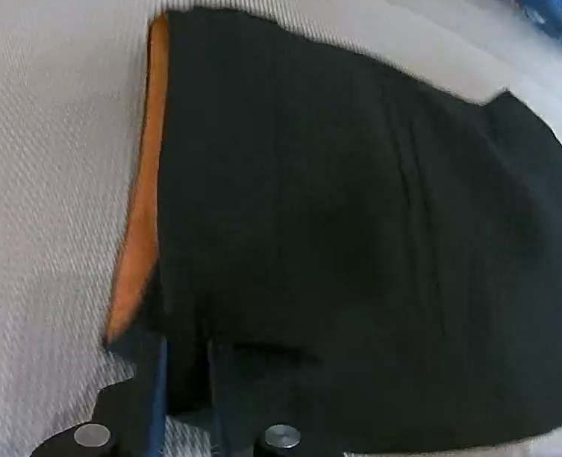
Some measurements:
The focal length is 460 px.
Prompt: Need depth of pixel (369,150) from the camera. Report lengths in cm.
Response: Approximately 20.5 cm.

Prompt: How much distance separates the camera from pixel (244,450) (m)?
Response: Approximately 0.078 m.

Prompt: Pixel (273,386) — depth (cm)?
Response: Approximately 14.8 cm.

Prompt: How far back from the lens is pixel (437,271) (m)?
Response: Approximately 0.201 m.

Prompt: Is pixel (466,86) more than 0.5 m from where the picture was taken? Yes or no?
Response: No.

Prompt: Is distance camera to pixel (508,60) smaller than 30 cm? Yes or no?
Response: No.

